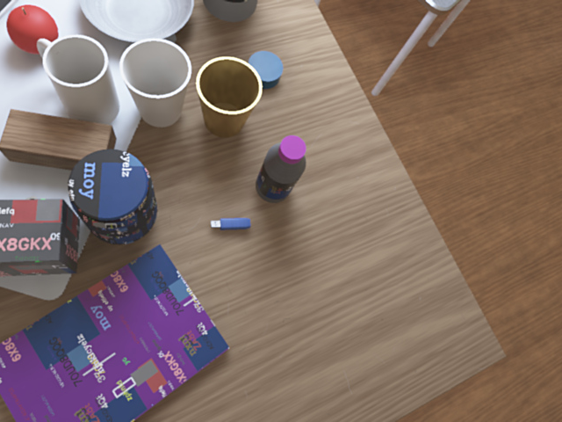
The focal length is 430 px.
### Can you tell how far the mug near 79,69 is from the camera (centimetres)?
55.4 cm

### Verify: the cup near 227,94 has smaller depth from the camera than the block near 52,139. Reply YES or NO.
NO

### How far into the scene is the jar near 113,196, counting from the camera (centimetres)?
44.9 cm

